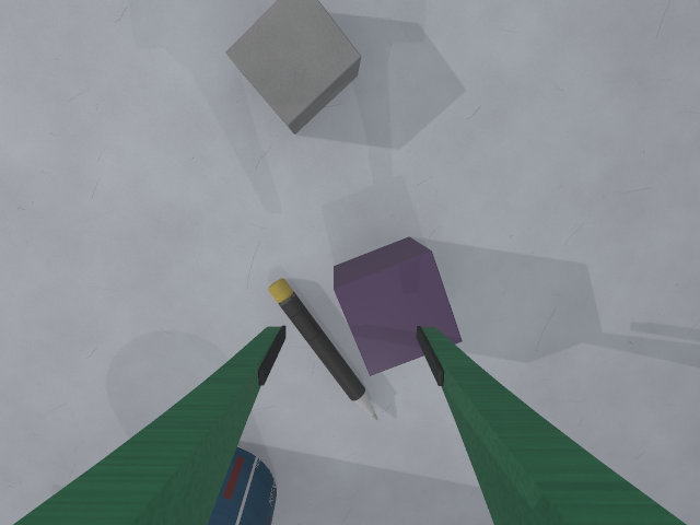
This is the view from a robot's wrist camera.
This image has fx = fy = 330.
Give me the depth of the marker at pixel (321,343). 0.186 meters.
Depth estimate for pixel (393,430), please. 0.213 meters.
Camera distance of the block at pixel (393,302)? 0.146 meters.
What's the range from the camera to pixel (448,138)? 0.176 meters.
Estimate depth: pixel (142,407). 0.202 meters.
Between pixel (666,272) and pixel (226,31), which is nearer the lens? Pixel (226,31).
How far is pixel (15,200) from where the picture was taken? 0.173 meters.
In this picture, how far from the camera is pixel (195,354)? 0.196 meters.
